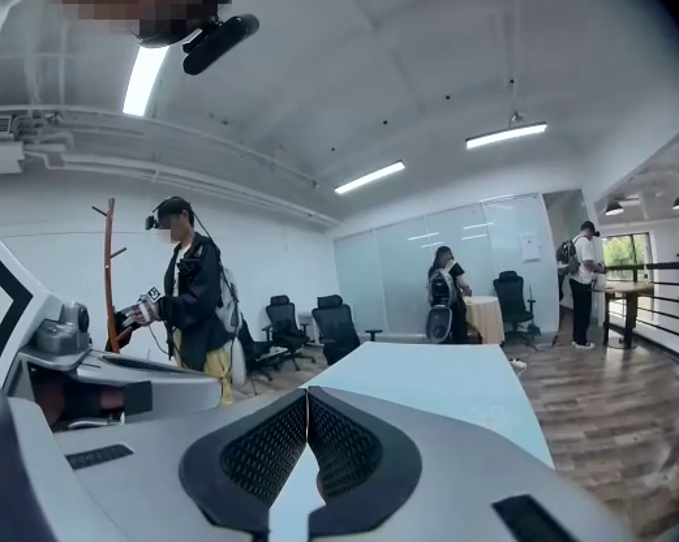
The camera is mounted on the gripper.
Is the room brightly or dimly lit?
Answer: Fairly brightly lit.
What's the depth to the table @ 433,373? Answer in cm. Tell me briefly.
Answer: Depth: 68 centimetres.
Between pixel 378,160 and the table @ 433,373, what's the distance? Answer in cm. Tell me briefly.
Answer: 357 centimetres
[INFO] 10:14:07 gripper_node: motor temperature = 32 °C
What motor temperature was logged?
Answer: The logged motor temperature was 32 °C.
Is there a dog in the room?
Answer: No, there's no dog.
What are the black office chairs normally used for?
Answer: They are normally used for sitting on, often at a desk.
